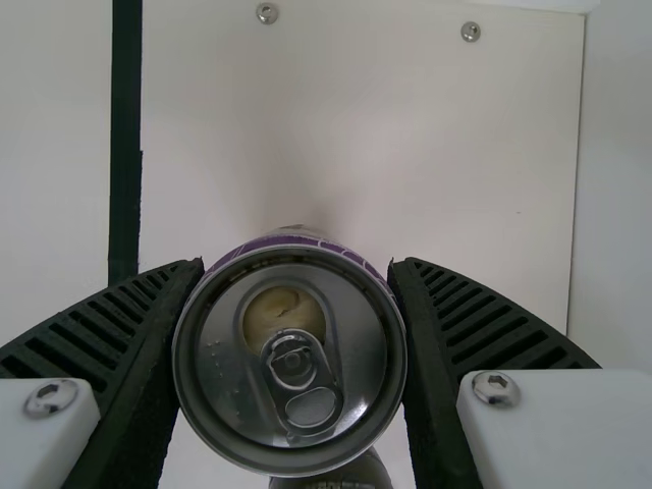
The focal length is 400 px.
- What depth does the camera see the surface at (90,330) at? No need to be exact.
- The depth is 8 centimetres.
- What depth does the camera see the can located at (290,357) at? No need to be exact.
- The depth is 9 centimetres.
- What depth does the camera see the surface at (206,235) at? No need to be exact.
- The depth is 26 centimetres.
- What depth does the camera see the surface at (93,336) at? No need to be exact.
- The depth is 8 centimetres.
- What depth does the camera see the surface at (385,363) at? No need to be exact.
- The depth is 10 centimetres.
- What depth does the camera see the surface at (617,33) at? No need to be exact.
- The depth is 26 centimetres.
